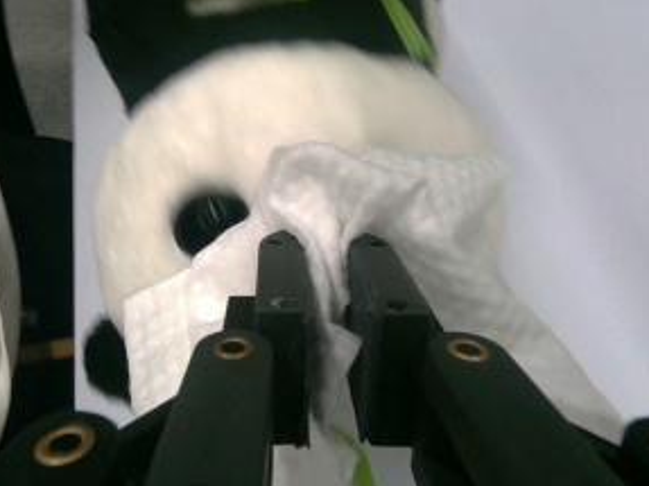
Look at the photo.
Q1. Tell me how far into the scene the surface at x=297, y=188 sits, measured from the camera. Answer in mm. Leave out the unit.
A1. 109

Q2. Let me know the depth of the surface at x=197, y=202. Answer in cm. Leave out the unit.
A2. 13.6

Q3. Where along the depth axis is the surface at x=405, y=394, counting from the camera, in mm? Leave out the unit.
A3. 76

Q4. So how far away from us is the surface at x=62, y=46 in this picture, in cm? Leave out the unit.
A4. 138.3

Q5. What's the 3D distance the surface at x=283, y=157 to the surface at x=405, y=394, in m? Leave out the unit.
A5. 0.058

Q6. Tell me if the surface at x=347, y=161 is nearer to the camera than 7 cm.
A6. No.

